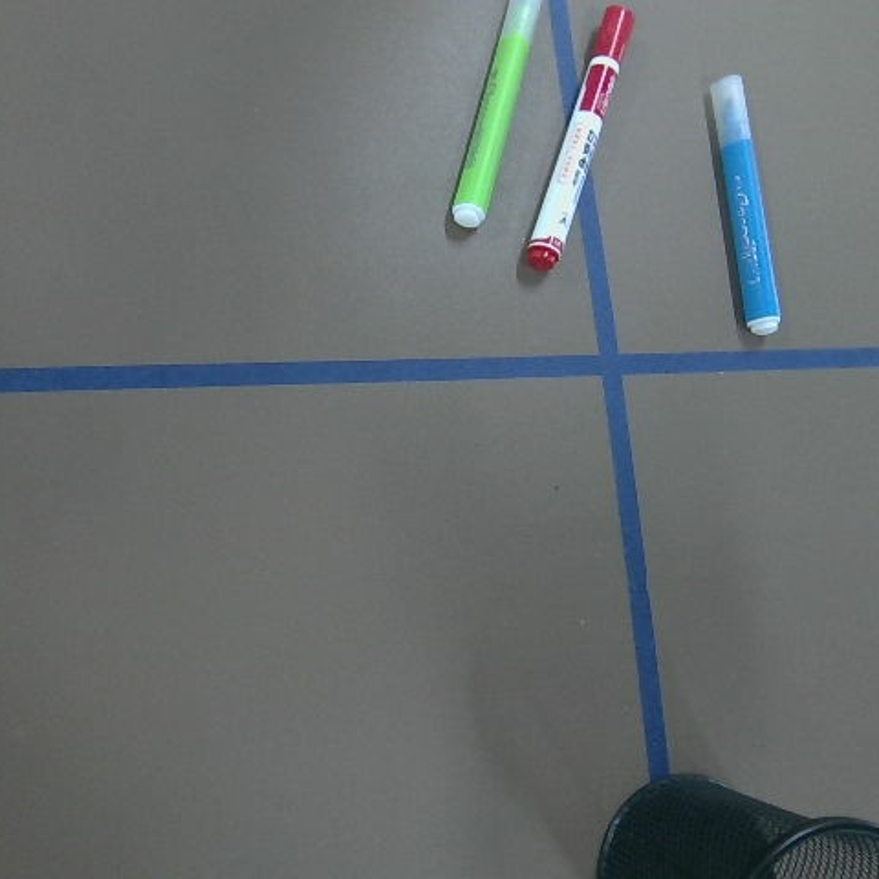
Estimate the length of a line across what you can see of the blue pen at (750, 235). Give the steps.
Actual size ≈ 13.4 cm
Endpoints: (725, 78), (766, 333)
Apparent size = √((766 - 725)² + (333 - 78)²) = 258 px
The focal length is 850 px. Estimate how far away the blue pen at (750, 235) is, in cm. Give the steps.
Distance = focal length × actual size / apparent size = 850 × 13.4 / 258 = 44.1 cm
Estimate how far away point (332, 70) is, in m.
0.397
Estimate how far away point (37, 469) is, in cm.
34.0
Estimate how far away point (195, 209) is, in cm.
37.2
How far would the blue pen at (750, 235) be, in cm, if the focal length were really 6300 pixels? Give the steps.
Distance = focal length × actual size / apparent size = 6300 × 13.4 / 258 = 327.2 cm
